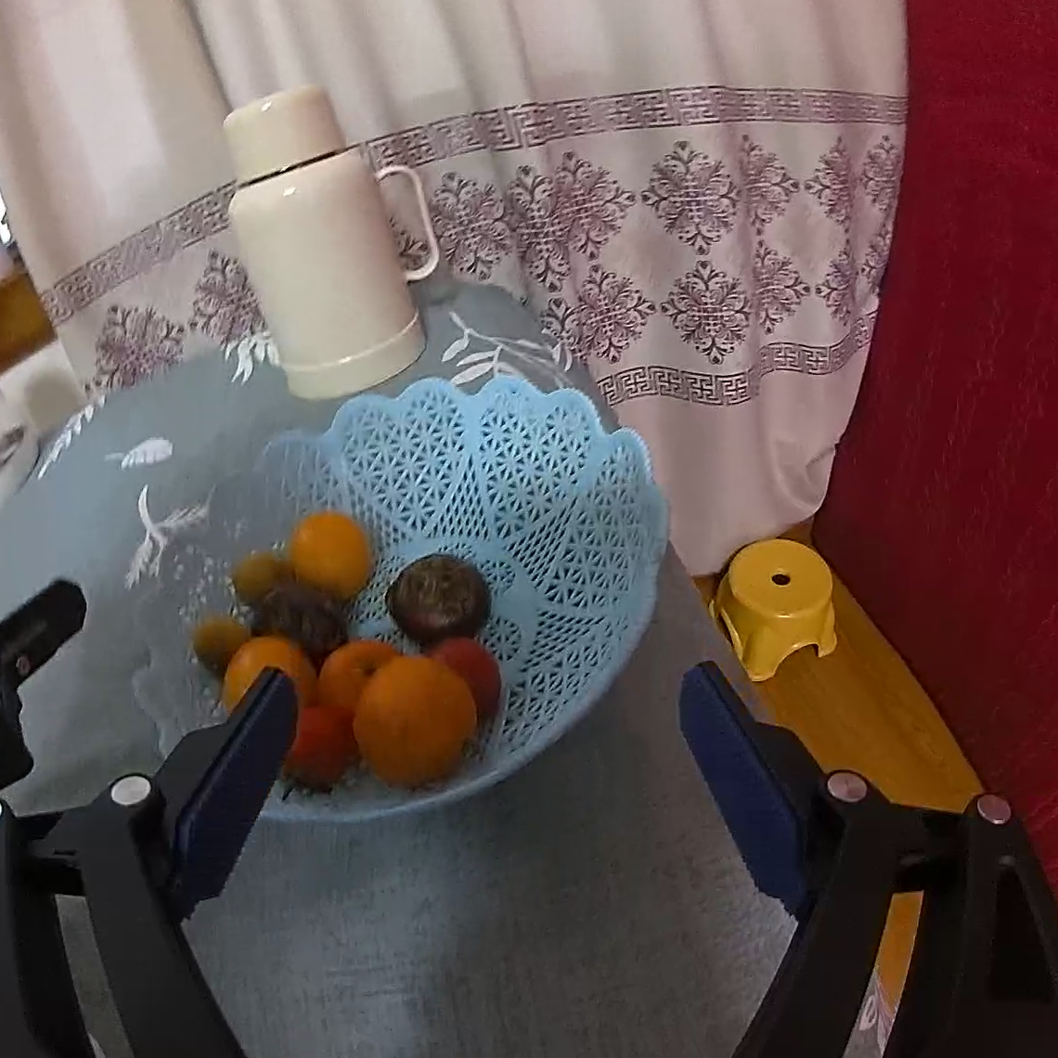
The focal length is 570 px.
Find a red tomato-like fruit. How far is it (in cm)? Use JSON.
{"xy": [481, 669], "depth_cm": 19.0}
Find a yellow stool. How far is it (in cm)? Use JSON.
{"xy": [774, 599], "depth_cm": 87.9}
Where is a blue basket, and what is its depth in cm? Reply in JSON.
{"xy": [511, 477], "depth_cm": 26.9}
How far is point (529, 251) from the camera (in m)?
0.59
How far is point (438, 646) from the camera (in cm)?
19.9
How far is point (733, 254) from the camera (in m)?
0.64
